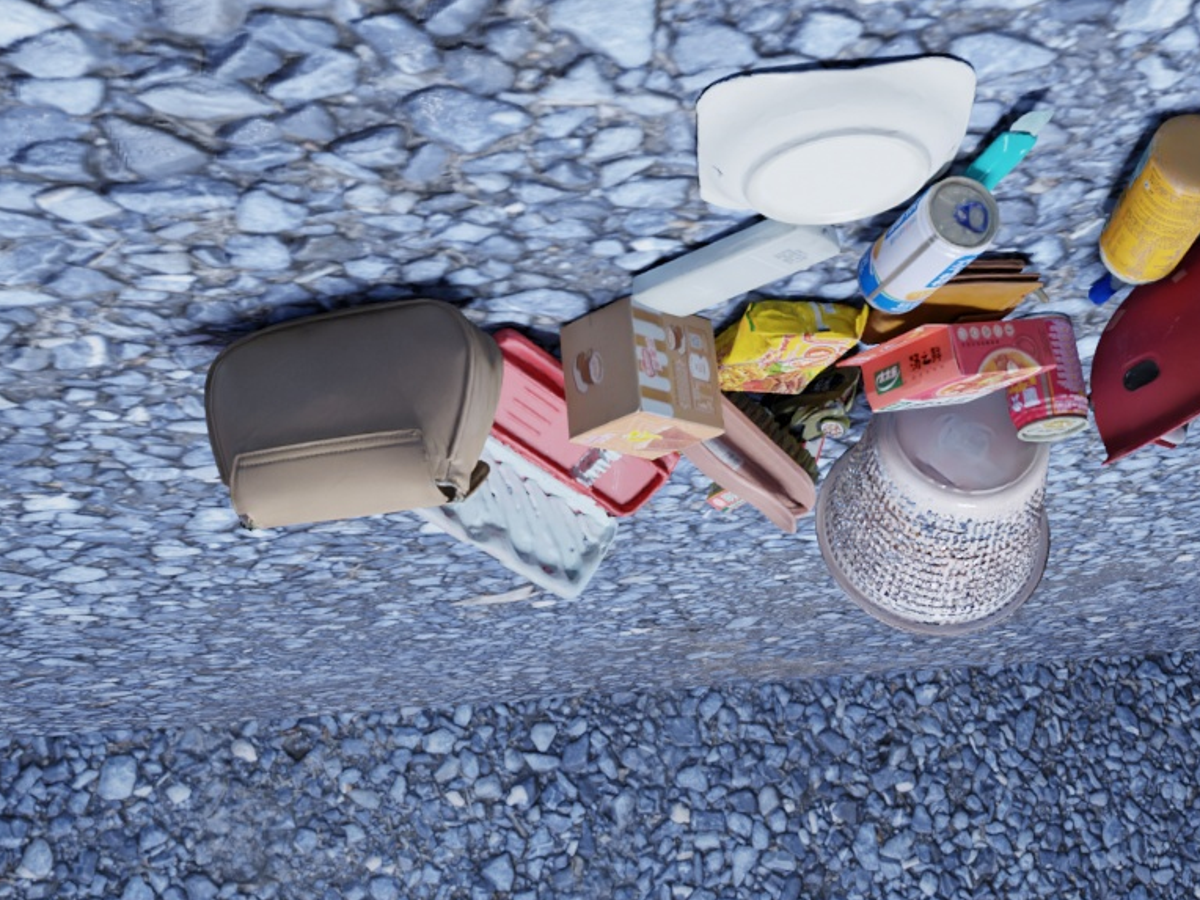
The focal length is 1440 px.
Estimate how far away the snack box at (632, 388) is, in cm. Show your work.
Edges: (564, 378), (717, 378)
Actual span ≈ 11.6 cm
Span in pixels = 717 − 564 = 153 px
Depth = focal length × actual span ÷ span in pixels = 1440 × 11.6 ÷ 153 = 109.2 cm
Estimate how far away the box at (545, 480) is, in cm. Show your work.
Edges: (502, 362), (674, 464)
Actual span ≈ 15.6 cm
Span in pixels = √((674 − 502)² + (464 − 362)²) = 200 px
Depth = focal length × actual span ÷ span in pixels = 1440 × 15.6 ÷ 200 = 112.3 cm
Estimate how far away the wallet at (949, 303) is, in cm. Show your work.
Edges: (862, 342), (1029, 262)
Actual span ≈ 14.3 cm
Span in pixels = √((1029 − 862)² + (342 − 262)²) = 185 px
Depth = focal length × actual span ÷ span in pixels = 1440 × 14.3 ÷ 185 = 111.3 cm
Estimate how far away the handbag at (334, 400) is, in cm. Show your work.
Edges: (204, 402), (498, 402)
Actual span ≈ 20.5 cm
Span in pixels = 498 − 204 = 294 px
Depth = focal length × actual span ÷ span in pixels = 1440 × 20.5 ÷ 294 = 100.4 cm
